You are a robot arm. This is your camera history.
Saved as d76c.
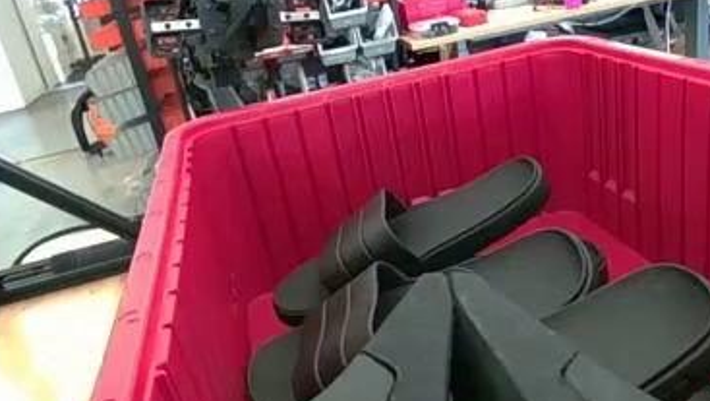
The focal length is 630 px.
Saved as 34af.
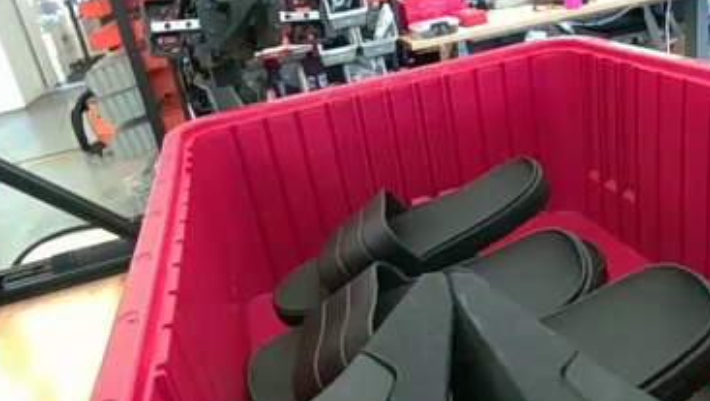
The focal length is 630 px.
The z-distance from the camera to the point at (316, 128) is 62 cm.
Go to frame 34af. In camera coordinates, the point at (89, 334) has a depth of 69 cm.
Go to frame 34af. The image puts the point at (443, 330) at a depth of 8 cm.
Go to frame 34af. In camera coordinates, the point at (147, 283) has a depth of 33 cm.
